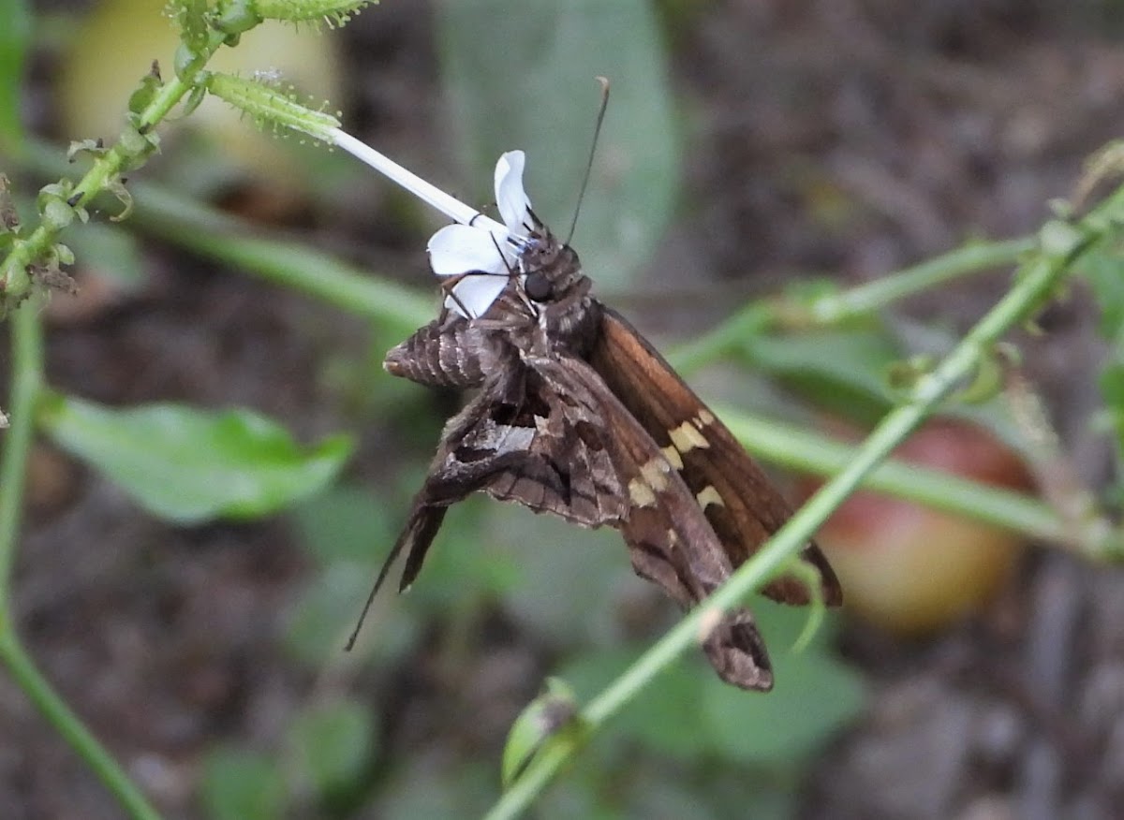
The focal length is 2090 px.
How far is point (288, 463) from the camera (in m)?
0.16
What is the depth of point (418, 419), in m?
0.23
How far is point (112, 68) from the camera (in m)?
0.23
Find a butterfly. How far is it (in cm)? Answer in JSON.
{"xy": [586, 425], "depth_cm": 12.2}
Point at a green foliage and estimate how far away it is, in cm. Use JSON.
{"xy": [195, 456], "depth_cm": 16.1}
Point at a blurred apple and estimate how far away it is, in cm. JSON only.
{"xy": [926, 541], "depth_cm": 22.0}
